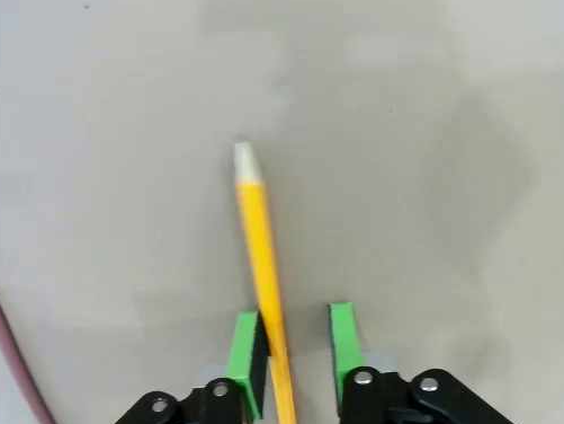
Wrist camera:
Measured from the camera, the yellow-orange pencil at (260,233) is 6 in away.
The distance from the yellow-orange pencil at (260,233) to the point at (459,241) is 3 in.
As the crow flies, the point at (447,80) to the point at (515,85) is 1 in.
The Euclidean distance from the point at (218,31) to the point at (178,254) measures 3 in.
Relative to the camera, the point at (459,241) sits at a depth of 6 in.
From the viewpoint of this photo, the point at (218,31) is 5 in away.
